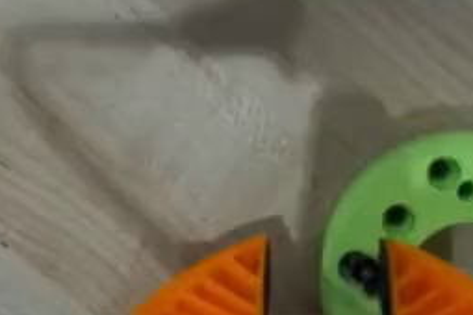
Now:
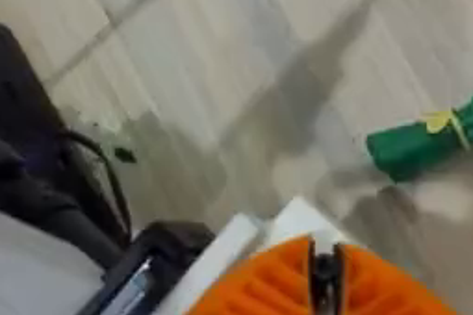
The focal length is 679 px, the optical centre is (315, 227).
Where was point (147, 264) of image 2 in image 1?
moved
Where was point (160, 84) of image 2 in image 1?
out of view
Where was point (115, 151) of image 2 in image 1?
out of view
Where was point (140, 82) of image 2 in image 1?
out of view
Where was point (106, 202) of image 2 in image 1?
out of view
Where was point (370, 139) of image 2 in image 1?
out of view
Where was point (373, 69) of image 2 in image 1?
out of view
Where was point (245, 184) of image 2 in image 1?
out of view
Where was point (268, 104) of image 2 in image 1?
out of view
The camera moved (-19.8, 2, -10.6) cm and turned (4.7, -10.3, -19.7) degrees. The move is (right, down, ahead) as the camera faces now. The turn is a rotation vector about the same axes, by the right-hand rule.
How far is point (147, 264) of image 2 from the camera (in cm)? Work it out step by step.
Match in image 1: it moved, so can't triangulate
Depth ≈ 19.5 cm
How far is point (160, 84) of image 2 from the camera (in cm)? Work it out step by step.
Match in image 1: out of view, so can't triangulate
Depth ≈ 39.8 cm
